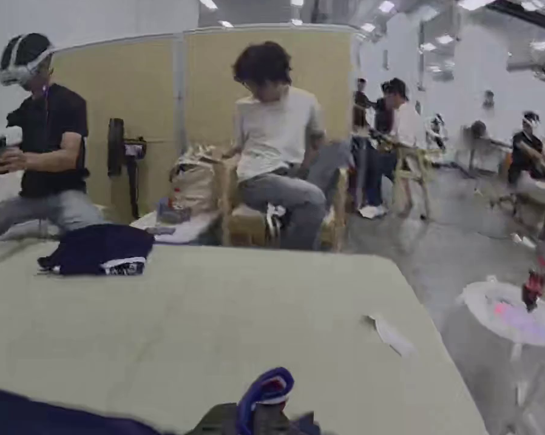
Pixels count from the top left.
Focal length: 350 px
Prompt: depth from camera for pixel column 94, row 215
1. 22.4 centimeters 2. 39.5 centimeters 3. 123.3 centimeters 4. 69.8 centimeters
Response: 3

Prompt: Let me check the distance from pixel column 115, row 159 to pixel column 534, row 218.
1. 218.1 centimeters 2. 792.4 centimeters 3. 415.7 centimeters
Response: 3

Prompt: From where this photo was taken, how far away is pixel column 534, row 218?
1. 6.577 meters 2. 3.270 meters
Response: 2

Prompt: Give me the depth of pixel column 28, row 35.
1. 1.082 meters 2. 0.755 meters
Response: 1

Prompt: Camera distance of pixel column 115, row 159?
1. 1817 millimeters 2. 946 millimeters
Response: 1

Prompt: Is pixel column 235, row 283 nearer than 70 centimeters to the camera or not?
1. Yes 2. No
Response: 2

